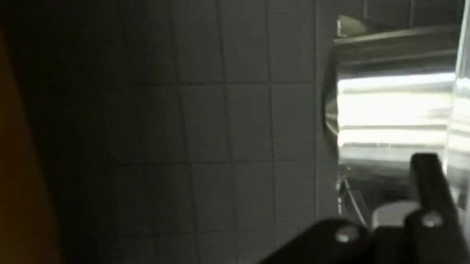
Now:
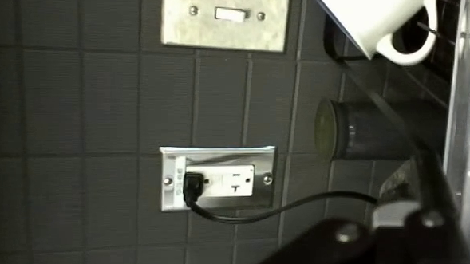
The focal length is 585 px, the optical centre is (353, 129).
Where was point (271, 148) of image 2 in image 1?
out of view
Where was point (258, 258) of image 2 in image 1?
[389, 15]
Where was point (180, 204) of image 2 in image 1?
out of view
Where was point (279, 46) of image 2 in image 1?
out of view
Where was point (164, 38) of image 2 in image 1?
out of view
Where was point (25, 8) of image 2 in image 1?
out of view
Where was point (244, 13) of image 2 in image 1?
out of view
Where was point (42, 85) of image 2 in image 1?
out of view
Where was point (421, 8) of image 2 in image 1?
out of view
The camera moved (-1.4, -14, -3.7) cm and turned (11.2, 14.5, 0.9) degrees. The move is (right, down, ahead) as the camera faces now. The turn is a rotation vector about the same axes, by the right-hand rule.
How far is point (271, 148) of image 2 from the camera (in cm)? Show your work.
Match in image 1: out of view, so can't triangulate
Depth ≈ 60.3 cm
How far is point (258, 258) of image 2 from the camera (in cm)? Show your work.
Match in image 1: (389, 15)
Lens distortion: small
Corrected for the turn = (389, 15) rotated by (-11.2, -14.5, -0.9) degrees = (239, 131)
Parallax in y = 131 − 258 = -127 px
Pixels from centre = 131 − 129 = 2 px
Depth = (focal length × move down − pixels from centre × move ahead) ÷ parallax = (585 × (-14) − 2 × (-3.7)) ÷ (-127) = (-8190 − (-7.4)) ÷ (-127) = -8182.6 ÷ (-127) = 64.4 cm
